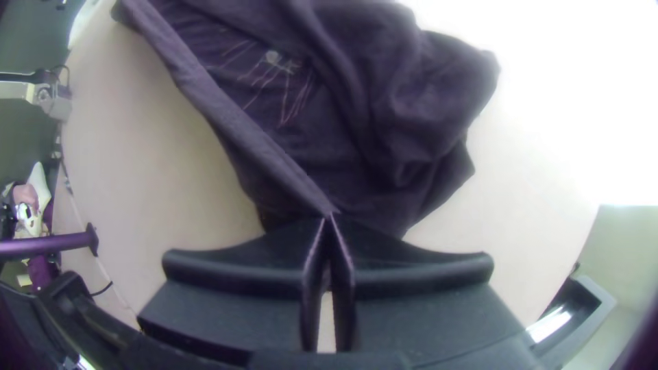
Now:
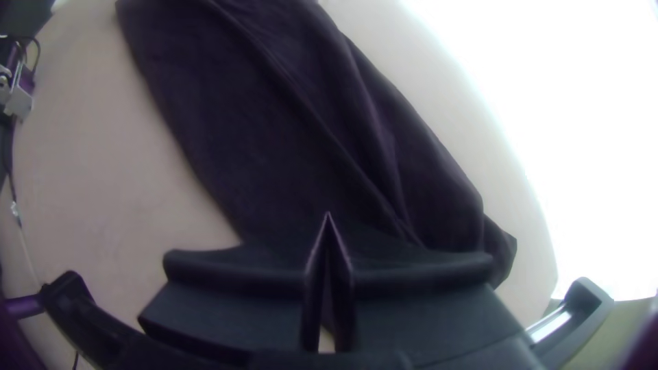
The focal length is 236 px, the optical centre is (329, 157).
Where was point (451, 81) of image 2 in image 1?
out of view
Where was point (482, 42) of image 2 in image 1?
out of view
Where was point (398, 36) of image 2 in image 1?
out of view
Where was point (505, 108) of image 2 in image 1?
out of view
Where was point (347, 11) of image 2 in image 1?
out of view
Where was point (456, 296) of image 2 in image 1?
on the gripper
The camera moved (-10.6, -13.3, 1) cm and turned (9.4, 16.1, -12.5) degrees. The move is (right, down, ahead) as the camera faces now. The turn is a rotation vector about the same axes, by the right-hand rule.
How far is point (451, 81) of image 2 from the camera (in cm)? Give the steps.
Same point in image 1: out of view, so can't triangulate
Depth ≈ 29.6 cm
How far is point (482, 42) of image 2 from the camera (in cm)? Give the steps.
Same point in image 1: out of view, so can't triangulate
Depth ≈ 35.1 cm
